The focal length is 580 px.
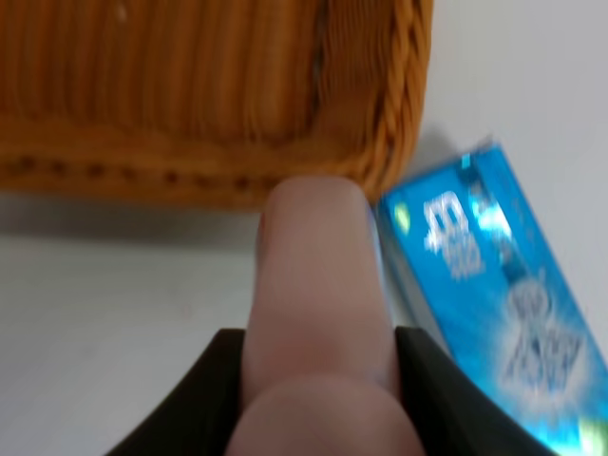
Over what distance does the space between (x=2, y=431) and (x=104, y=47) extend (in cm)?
18.5

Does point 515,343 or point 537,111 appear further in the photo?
point 537,111

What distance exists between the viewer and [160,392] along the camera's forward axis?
273 mm

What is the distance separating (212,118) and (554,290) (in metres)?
0.167

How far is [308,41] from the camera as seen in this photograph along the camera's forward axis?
0.894 feet

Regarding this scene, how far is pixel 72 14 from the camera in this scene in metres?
0.272

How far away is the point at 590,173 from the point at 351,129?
0.142m

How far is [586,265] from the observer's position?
10.89 inches

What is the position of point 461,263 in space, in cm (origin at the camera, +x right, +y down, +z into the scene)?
(6.2, 1.4, 23.2)

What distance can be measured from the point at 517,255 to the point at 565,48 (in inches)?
4.68

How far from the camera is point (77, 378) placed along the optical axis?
0.273 m

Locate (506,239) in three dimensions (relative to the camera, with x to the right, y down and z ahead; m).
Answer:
(0.080, 0.005, 0.232)

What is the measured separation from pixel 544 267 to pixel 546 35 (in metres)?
0.124

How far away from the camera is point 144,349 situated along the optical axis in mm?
274

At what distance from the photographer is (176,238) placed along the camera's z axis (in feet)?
0.914

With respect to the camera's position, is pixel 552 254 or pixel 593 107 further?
pixel 593 107

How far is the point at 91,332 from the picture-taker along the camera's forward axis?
0.903ft

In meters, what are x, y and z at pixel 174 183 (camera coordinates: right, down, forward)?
(-0.043, -0.015, 0.190)

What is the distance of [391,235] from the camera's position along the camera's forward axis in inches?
9.39

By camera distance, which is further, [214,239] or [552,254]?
[214,239]
